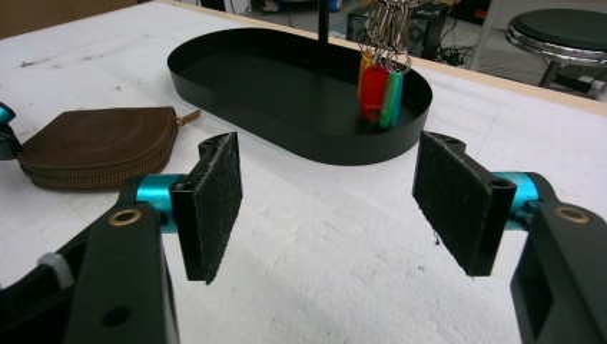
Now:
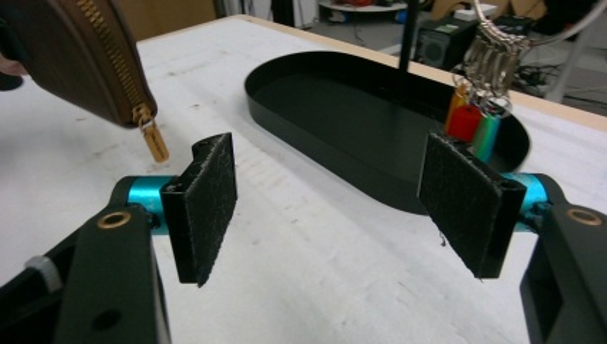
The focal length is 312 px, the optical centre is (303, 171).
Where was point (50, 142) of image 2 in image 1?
out of view
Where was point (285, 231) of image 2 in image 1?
hidden
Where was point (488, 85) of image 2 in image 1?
[390, 46]
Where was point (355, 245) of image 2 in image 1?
[285, 198]
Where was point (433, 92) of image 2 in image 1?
[352, 60]
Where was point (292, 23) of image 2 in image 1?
[223, 10]
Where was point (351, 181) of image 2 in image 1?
[279, 143]
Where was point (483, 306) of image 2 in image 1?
[396, 232]
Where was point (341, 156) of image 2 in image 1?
[267, 120]
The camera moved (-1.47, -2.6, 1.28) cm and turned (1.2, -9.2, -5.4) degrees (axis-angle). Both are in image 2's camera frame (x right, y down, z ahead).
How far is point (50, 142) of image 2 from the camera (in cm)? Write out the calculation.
In image 1: out of view, so can't triangulate
Depth by eye ≈ 33.4 cm
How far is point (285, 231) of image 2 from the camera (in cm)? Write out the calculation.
In image 1: hidden, so can't triangulate
Depth by eye ≈ 22.5 cm
